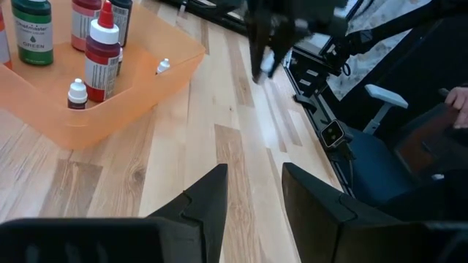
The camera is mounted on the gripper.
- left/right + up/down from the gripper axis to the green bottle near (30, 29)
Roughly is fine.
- 25 centimeters to the left; 8 centimeters up
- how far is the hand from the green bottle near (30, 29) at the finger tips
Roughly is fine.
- 33 centimeters
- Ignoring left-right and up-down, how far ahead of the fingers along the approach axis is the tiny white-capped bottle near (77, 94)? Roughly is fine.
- 16 centimeters
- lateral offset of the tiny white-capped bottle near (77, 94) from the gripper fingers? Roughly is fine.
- 18 centimeters to the left
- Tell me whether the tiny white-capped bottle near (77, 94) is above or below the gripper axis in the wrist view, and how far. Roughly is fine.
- 1 centimeter up
